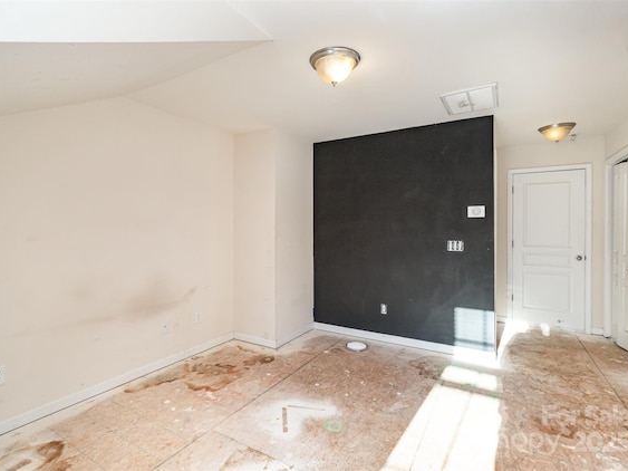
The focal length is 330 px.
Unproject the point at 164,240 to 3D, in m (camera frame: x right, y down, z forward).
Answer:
(-1.48, 0.05, 3.23)

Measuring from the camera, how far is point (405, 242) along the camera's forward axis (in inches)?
154

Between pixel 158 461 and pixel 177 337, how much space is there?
1.55m

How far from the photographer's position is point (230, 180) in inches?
158

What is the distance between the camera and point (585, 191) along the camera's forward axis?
4409 millimetres

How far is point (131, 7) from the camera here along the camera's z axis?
4.71ft

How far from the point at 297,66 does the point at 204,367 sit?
2791 millimetres

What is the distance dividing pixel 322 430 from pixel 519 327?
3.60 metres

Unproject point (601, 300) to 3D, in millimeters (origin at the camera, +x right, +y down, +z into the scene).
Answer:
(3591, 819, 4324)

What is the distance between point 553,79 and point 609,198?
8.14ft

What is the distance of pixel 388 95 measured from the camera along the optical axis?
2859 millimetres

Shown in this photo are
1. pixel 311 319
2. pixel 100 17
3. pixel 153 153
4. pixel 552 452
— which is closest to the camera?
pixel 100 17

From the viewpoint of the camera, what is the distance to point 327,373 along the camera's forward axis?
3127mm

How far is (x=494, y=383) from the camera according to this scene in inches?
117

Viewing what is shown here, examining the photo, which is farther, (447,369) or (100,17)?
(447,369)

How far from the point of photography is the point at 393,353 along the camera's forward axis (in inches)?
144

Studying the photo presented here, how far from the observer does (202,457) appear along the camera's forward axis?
1948mm

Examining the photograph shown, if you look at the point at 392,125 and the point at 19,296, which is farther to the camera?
the point at 392,125

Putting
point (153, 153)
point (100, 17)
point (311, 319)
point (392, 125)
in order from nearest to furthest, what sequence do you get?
point (100, 17) → point (153, 153) → point (392, 125) → point (311, 319)

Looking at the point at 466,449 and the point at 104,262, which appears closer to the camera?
the point at 466,449

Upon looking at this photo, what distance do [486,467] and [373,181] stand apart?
2.94m

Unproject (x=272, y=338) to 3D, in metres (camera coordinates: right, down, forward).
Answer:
(-0.48, 1.18, 3.78)

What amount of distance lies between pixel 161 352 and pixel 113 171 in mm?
1749
